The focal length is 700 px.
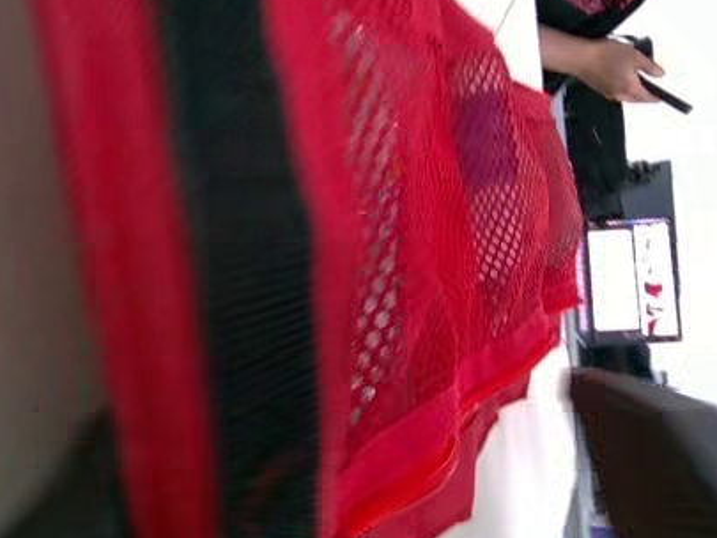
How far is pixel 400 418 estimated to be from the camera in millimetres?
141

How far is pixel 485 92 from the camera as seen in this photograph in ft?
0.768

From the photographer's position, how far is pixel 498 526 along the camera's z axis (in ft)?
1.086

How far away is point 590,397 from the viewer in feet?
0.315

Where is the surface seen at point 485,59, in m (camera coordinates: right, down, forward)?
(0.042, -0.069, 0.240)

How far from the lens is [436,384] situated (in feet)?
0.500

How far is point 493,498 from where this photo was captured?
323 mm

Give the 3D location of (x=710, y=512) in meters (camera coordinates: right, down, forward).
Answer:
(0.036, 0.025, 0.070)

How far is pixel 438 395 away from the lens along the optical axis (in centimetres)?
15.2

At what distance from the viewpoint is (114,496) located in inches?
2.76

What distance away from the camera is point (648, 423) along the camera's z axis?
8.3 centimetres
